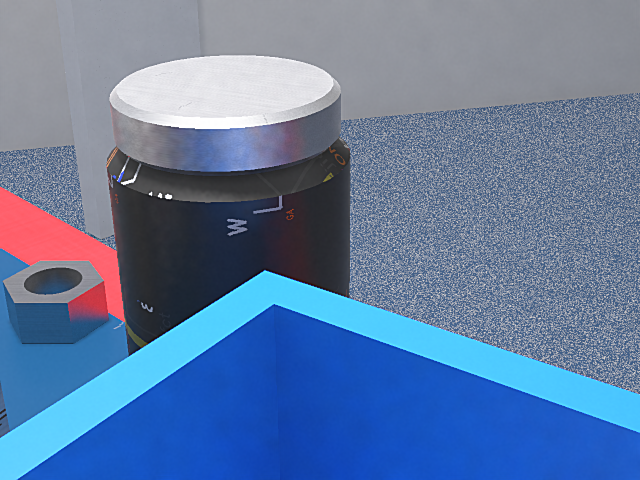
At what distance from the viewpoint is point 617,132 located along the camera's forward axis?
331.2cm

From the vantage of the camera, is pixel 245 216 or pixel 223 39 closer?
pixel 245 216

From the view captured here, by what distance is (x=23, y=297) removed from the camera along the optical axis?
0.327 metres

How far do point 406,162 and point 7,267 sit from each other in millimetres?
2727

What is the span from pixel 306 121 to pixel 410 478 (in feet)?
0.292

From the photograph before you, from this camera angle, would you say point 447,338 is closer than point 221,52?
Yes

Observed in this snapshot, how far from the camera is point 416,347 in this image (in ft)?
0.622

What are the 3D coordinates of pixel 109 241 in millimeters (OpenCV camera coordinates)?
(-577, 4, 2553)

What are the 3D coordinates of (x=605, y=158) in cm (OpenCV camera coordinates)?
(94.5, -27.0, 308.5)

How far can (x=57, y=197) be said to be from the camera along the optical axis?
2830mm

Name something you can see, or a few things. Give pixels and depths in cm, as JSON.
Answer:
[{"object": "nut", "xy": [56, 310], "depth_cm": 32.5}]

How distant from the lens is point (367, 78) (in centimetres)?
341.2

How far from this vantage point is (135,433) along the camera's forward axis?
177 mm

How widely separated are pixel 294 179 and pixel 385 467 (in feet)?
0.245

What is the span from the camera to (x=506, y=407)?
17.9cm

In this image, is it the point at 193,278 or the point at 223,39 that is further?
the point at 223,39

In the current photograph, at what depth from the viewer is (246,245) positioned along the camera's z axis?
0.234m
